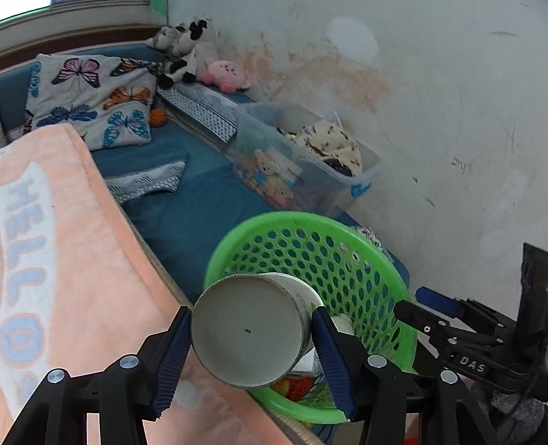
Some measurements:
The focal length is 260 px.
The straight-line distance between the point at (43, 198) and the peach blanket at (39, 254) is 3.8 inches.
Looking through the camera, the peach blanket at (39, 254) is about 7.6 inches away.
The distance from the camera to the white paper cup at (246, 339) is 4.0 inches.
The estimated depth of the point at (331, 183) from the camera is 26.0 inches.
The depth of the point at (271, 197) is 32.5 inches.
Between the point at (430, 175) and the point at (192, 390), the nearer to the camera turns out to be the point at (192, 390).
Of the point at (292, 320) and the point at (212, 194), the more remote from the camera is the point at (212, 194).
